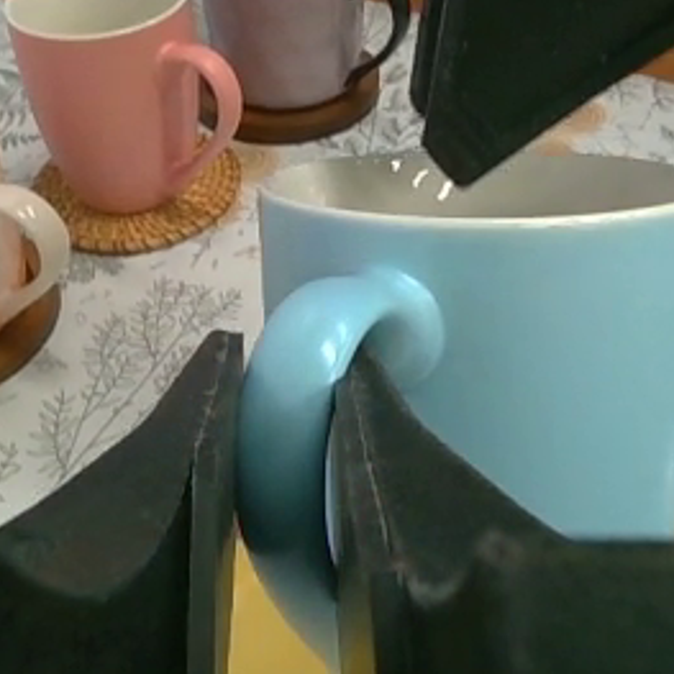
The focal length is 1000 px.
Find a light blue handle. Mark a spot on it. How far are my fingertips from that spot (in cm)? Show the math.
Where the fingertips would meet: pixel (285, 356), depth ≈ 14.9 cm
Light blue handle: pixel (319, 326), depth ≈ 12.6 cm
Forward = object depth - fingertip depth = 12.6 - 14.9 = -2.3 cm
Right of the fingertips ≈ 0.5 cm
Down from the fingertips ≈ -0.7 cm
Straight-line distance = √(forward² + right² + down²) = √((-2.3)² + 0.5² + (-0.7)²) = 2.5 cm
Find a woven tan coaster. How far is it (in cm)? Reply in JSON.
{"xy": [198, 206], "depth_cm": 48.8}
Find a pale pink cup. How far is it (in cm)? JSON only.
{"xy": [96, 101], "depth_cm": 43.0}
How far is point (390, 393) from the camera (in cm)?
11.7
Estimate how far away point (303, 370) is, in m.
0.122
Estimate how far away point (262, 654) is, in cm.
31.2
